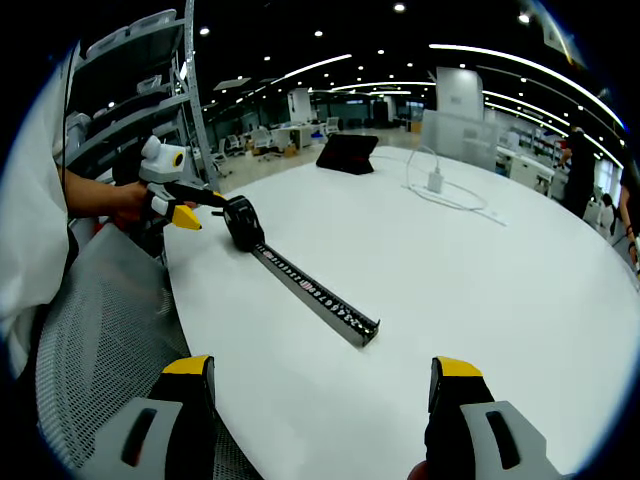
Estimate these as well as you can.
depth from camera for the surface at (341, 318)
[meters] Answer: It's about 0.21 meters away.
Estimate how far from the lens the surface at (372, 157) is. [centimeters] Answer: That's 77 centimeters.
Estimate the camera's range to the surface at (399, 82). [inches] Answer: 158 inches, roughly.
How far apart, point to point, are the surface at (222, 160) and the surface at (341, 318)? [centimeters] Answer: That's roughly 531 centimeters.
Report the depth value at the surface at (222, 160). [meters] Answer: That's 4.33 meters.
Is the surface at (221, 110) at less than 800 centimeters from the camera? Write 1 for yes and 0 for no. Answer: 1
